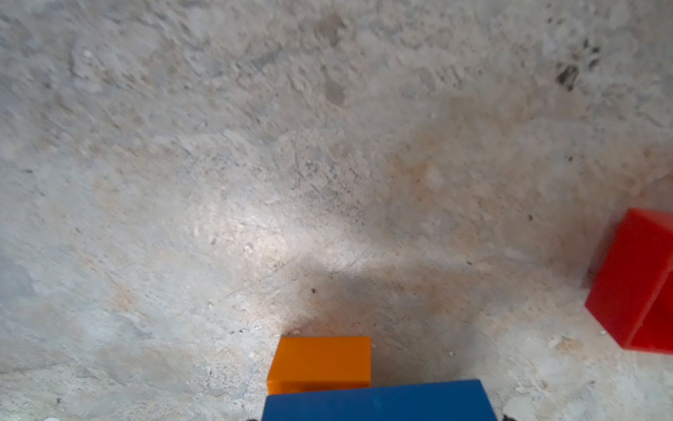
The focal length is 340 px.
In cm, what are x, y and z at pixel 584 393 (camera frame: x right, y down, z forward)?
(9.5, 6.6, 11.7)

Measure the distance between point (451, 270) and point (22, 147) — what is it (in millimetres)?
131

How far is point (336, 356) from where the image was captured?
110 mm

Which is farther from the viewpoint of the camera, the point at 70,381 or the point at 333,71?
the point at 70,381

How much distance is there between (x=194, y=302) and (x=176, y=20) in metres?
0.078

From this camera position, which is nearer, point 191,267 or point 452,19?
point 452,19

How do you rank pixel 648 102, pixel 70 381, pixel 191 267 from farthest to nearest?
pixel 70 381
pixel 191 267
pixel 648 102

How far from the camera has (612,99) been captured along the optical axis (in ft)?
0.282

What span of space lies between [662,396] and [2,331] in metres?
0.246

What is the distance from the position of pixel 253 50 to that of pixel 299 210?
4.1cm

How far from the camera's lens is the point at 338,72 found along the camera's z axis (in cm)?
9.3

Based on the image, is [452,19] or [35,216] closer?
[452,19]

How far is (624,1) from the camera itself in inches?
3.13

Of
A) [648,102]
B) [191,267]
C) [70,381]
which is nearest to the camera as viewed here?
[648,102]

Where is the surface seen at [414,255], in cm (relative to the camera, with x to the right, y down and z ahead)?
(2.5, 1.4, 10.6)

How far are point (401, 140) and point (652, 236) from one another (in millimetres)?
69

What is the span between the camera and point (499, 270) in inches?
4.10

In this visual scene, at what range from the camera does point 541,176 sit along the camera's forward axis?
0.093 m

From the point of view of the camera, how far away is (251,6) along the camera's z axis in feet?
0.301

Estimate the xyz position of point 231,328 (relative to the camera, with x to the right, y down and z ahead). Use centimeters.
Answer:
(-3.6, 3.9, 12.3)

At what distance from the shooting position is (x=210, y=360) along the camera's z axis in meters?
0.129

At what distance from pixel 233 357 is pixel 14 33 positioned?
10.6 centimetres

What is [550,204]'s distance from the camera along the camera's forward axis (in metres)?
0.095
